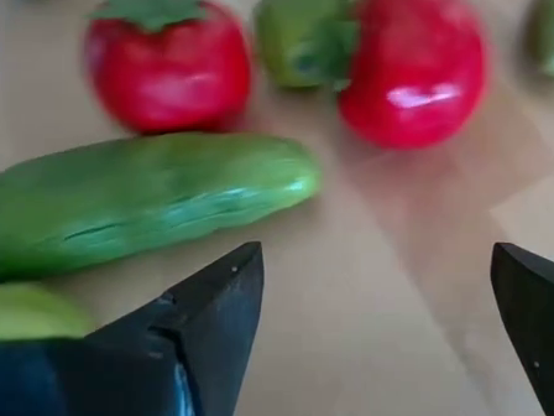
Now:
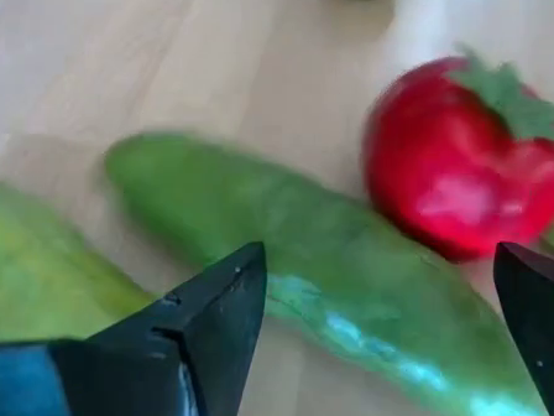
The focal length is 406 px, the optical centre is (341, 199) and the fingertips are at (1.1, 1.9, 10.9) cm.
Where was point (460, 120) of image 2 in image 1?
[129, 42]
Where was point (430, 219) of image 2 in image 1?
[162, 116]
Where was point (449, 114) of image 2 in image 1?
[120, 43]
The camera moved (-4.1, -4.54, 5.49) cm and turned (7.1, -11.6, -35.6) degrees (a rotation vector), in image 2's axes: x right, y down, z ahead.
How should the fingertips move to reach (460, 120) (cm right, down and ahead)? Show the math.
Match in image 1: (129, 42)
Lens distortion: small
Without the rotation = (129, 42) rotated by (-7.1, 11.6, 35.6) degrees = (328, 42)
Shift in x = 328 - 460 = -132 px
Pixels from centre = 328 - 341 = -13 px
Depth = (focal length * move right - pixels from centre * move ahead) / shift = (406 * (-4.1) - (-13) * 5.49) / (-132) = (-1664.6 - (-71.37)) / (-132) = -1593.23 / (-132) = 12.1 cm
Right of the camera = (x - centre x) * depth / focal length = (460 - 341) * 12.1 / 406 = 3.5 cm
Down from the camera = (y - centre y) * depth / focal length = (120 - 199) * 12.1 / 406 = -2.4 cm
Offset = (right, down, depth) - fingertips = (3.5, -2.4, 12.1) - (1.1, 1.9, 10.9) = (2.4, -4.3, 1.2) cm
Would closing now pinch that exact spot? no
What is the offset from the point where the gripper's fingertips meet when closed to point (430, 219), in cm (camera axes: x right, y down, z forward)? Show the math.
Match in image 1: (162, 116)
Lens distortion: small
Without the rotation = (162, 116) rotated by (-7.1, 11.6, 35.6) degrees = (311, 110)
Shift in x = 311 - 430 = -119 px
Pixels from centre = 311 - 341 = -30 px
Depth = (focal length * move right - pixels from centre * move ahead) / shift = (406 * (-4.1) - (-30) * 5.49) / (-119) = (-1664.6 - (-164.7)) / (-119) = -1499.9 / (-119) = 12.6 cm
Right of the camera = (x - centre x) * depth / focal length = (430 - 341) * 12.6 / 406 = 2.8 cm
Down from the camera = (y - centre y) * depth / focal length = (219 - 199) * 12.6 / 406 = 0.6 cm
Offset = (right, down, depth) - fingertips = (2.8, 0.6, 12.6) - (1.1, 1.9, 10.9) = (1.7, -1.3, 1.7) cm
Would closing now pinch that exact spot? no
